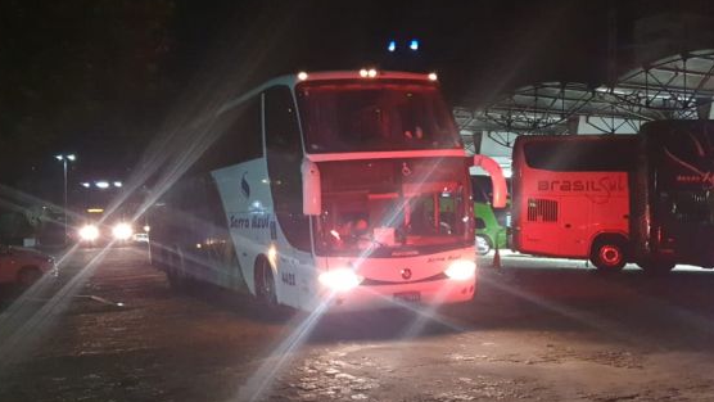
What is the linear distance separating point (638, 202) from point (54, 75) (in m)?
13.8

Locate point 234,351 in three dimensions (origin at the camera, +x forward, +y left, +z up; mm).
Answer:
(10459, 1606, -1968)

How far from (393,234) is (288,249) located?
1.68 metres

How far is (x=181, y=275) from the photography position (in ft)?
63.0

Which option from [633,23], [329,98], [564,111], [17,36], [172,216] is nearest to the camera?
[329,98]

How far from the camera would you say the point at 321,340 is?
36.8 feet

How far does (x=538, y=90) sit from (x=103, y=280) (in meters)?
18.6

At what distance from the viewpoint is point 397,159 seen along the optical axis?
12.0 metres

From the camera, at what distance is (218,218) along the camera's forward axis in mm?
16160

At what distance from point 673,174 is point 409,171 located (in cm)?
988

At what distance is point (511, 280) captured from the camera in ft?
65.0

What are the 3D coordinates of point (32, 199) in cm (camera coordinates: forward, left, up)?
(5975, 2442, 11)

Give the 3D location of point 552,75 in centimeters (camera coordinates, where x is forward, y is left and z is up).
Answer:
(3049, -718, 461)

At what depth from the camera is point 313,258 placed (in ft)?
38.1

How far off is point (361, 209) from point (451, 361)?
3236mm

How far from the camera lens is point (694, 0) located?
25890mm

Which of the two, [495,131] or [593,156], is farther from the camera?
[495,131]

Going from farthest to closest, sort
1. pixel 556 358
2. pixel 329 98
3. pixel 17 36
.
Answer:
pixel 17 36, pixel 329 98, pixel 556 358

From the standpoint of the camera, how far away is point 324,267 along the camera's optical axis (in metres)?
11.5

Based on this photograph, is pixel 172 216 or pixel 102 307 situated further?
pixel 172 216

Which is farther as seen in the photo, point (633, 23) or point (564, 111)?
point (564, 111)

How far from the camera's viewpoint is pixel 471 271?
40.0 feet

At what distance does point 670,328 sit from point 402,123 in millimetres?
4875
